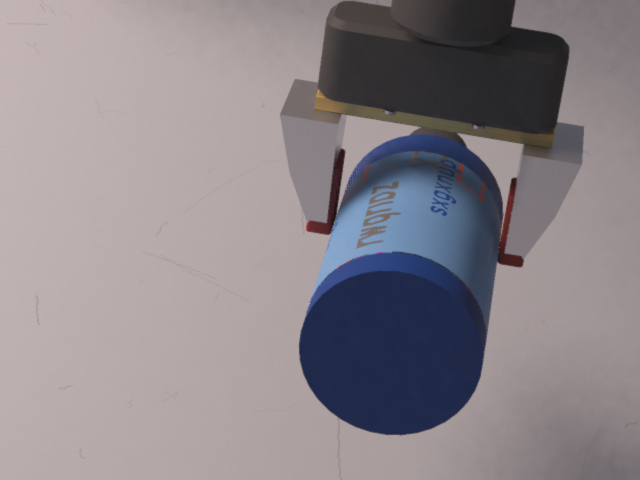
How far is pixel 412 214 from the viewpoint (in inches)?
30.67

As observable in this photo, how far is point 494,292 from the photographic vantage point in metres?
1.02

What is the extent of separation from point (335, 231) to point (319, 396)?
73mm

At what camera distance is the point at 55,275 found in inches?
36.59

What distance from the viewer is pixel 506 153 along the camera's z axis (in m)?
1.10

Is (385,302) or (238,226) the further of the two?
(238,226)

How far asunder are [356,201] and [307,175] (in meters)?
0.02

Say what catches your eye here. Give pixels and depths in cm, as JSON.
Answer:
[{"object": "bottle", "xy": [405, 287], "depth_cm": 73.7}]

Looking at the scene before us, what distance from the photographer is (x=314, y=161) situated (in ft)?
2.64

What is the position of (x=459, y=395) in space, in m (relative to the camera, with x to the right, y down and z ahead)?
(0.050, 0.055, 0.752)

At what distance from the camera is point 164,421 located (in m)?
0.89

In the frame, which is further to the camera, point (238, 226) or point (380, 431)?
point (238, 226)

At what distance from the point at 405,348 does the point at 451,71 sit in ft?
0.36

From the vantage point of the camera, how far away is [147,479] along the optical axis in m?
0.86

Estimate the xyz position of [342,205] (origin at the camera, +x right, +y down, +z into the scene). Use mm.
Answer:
(9, -14, 828)

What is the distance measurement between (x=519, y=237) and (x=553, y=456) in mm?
171

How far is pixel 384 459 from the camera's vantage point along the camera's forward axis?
91.3 cm
